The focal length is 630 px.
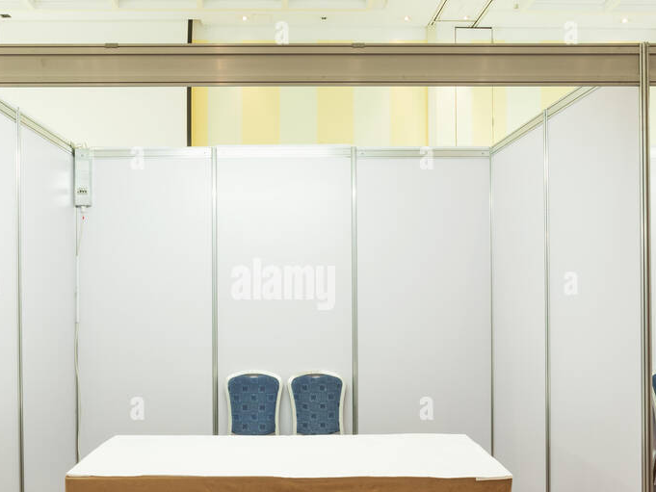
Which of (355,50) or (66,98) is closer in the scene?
(355,50)

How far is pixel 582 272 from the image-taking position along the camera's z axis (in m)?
3.59

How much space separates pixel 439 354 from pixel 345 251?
1.14 metres

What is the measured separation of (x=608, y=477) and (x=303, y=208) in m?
2.99

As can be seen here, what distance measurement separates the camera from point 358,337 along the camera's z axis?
16.9 feet

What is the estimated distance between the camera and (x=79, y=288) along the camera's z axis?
5.04 metres

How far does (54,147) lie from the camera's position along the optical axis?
184 inches

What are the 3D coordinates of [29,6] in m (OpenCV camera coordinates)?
(-3.09, -2.44, 6.66)

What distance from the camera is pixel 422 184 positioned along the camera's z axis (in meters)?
5.30

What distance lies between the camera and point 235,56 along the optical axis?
2.98m

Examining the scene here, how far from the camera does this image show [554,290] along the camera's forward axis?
397cm

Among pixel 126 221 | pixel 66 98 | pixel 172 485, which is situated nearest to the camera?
pixel 172 485

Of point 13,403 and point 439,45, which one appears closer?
point 439,45

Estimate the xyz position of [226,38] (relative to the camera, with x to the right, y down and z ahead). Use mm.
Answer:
(-1133, -2239, 7221)

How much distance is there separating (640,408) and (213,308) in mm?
3214

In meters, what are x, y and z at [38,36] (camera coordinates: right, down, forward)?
(-3.15, -2.24, 6.96)

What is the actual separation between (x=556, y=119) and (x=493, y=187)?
1259 millimetres

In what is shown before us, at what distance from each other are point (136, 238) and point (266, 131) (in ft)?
6.95

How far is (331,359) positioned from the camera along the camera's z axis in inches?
201

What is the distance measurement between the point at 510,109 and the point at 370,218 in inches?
102

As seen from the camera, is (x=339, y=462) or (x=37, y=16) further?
(x=37, y=16)

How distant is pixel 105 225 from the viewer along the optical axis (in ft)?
16.8

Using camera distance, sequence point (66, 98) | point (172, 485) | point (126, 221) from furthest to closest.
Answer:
point (66, 98)
point (126, 221)
point (172, 485)
